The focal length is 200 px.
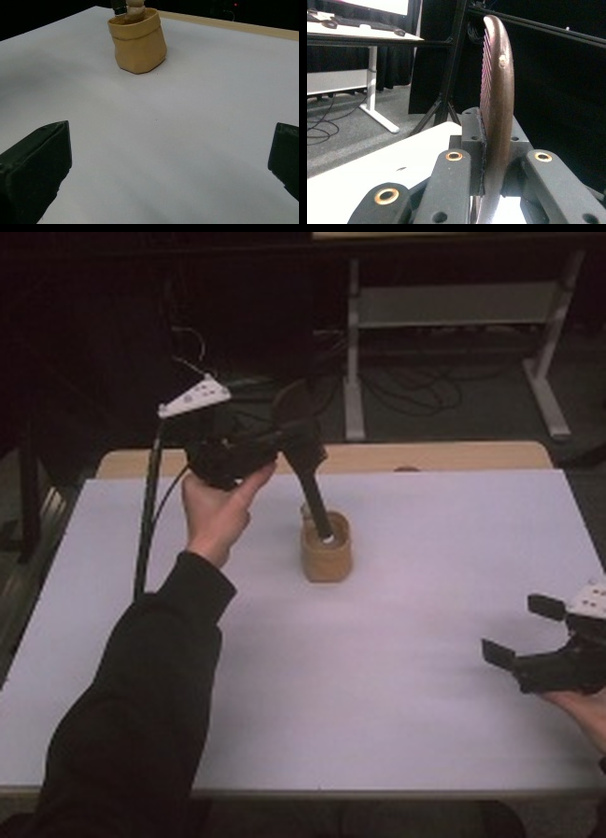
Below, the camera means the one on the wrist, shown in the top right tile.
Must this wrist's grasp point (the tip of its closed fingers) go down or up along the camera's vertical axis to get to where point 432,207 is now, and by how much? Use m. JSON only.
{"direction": "down", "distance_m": 0.016}

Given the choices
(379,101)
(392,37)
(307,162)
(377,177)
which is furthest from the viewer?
(379,101)

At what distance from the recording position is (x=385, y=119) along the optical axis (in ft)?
5.517

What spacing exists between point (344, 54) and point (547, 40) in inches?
55.60

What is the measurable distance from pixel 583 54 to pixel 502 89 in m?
1.249

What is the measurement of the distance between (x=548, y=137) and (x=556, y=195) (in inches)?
54.20

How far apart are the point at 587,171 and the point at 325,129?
1.764m

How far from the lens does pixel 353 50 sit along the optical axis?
156.9 centimetres

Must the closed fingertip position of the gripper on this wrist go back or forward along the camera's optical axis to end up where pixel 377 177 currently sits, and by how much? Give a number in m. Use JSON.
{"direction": "forward", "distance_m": 0.276}

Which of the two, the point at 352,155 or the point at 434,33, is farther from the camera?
the point at 434,33

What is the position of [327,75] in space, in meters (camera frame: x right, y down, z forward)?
(-0.888, -0.248, 1.439)

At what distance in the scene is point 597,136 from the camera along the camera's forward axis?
1.125 metres

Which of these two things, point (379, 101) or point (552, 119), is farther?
point (379, 101)

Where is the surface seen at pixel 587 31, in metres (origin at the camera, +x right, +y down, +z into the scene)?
(0.681, -0.420, 1.006)

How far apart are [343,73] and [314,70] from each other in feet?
0.546

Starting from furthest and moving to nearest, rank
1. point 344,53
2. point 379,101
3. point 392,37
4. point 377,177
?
1. point 379,101
2. point 344,53
3. point 392,37
4. point 377,177

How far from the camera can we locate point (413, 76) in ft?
5.138

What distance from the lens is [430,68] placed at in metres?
1.530

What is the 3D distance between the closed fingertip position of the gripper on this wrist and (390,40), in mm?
1082

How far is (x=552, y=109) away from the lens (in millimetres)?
1239

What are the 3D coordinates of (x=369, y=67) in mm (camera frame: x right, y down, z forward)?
(-672, -343, 1602)

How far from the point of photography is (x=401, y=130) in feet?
5.450

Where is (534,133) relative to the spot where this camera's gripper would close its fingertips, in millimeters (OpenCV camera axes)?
(513, 134, 1230)

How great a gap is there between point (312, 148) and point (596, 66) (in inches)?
68.08

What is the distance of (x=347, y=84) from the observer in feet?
5.165

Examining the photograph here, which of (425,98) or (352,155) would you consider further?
(425,98)

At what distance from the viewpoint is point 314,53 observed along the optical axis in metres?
1.401
